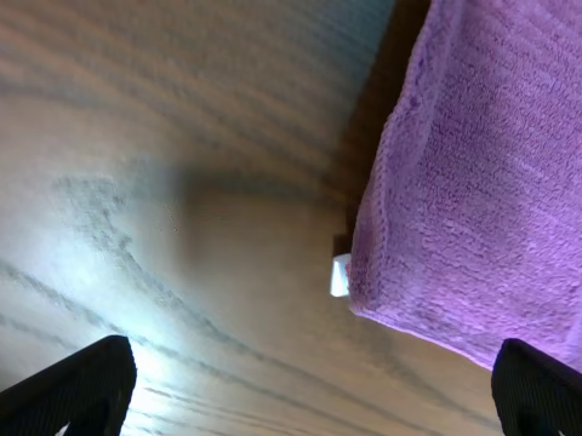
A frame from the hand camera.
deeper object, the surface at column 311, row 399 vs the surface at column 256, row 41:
The surface at column 311, row 399.
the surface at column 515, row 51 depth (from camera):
0.16 m.
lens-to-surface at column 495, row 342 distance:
0.18 m.
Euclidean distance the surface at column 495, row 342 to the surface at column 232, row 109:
0.16 m.
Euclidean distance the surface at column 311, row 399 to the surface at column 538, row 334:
0.11 m.
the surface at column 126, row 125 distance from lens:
0.14 m.
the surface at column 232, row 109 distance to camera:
0.15 m.
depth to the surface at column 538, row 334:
0.18 m.
